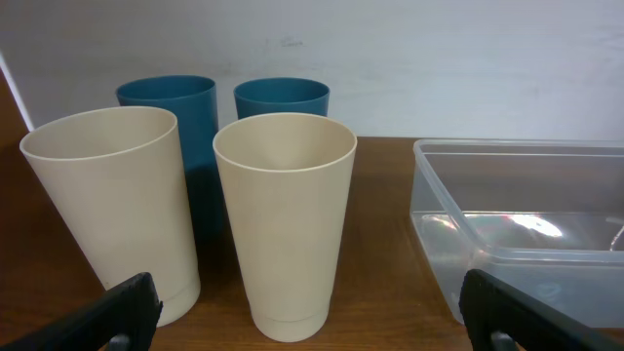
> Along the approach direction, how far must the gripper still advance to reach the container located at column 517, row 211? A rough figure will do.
About 28 centimetres.
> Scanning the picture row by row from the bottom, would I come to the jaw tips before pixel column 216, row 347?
No.
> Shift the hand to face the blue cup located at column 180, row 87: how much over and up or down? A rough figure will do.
14 centimetres to the left; 1 centimetre up.
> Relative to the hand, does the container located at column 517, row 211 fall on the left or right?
Right.
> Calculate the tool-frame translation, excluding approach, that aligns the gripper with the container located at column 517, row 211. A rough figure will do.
Shift 27 centimetres to the right and 15 centimetres down.
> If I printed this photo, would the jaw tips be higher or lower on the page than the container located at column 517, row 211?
The jaw tips are lower in the photo.
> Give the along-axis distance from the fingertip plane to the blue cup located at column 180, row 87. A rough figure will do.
About 27 centimetres.
